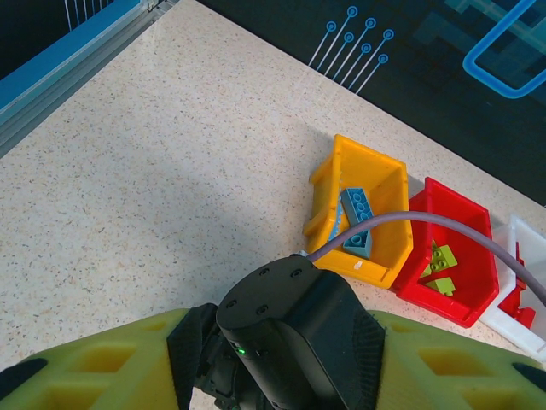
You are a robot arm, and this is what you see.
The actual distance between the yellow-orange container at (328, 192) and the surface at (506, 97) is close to 16.6 inches.
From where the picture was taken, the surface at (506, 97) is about 23.1 inches away.
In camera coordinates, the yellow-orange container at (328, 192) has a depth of 16.6 inches.
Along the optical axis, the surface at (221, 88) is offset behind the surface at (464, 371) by 18.3 inches.
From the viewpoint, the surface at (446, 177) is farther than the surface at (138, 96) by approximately 7.3 inches.
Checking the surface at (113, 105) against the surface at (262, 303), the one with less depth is the surface at (262, 303).
